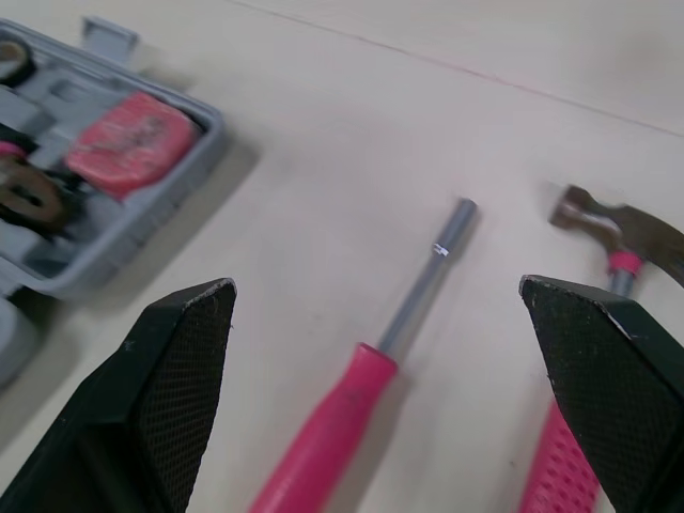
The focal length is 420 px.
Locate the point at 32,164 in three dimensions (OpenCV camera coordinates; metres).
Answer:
(-0.158, -0.049, 0.212)

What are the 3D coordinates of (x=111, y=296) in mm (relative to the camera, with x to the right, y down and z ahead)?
(-100, 16, 180)

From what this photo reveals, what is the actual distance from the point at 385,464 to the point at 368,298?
0.06 meters

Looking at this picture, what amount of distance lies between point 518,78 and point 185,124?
0.619ft

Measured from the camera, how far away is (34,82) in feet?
0.83

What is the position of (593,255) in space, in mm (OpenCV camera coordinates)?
(111, -1, 182)

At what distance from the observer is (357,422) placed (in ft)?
0.48

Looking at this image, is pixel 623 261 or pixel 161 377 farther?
pixel 623 261

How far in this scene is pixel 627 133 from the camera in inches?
8.55

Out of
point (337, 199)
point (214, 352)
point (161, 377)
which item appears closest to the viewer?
point (161, 377)

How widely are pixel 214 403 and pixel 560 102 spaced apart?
239 millimetres

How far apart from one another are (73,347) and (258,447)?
0.285 feet

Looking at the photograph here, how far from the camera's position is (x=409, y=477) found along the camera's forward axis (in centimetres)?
14.4

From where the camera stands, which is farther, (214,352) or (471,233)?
(471,233)

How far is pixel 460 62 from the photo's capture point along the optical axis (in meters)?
0.25

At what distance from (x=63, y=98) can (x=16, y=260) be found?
0.388 feet

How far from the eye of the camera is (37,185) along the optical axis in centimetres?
19.6

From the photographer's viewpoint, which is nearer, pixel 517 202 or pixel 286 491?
pixel 286 491

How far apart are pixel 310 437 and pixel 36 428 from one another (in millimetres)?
103

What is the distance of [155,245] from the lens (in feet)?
0.63

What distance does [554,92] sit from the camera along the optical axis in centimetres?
23.5

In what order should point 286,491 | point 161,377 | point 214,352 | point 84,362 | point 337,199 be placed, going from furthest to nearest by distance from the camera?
point 337,199 > point 84,362 > point 286,491 > point 214,352 > point 161,377

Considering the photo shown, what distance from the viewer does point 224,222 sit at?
0.651 ft
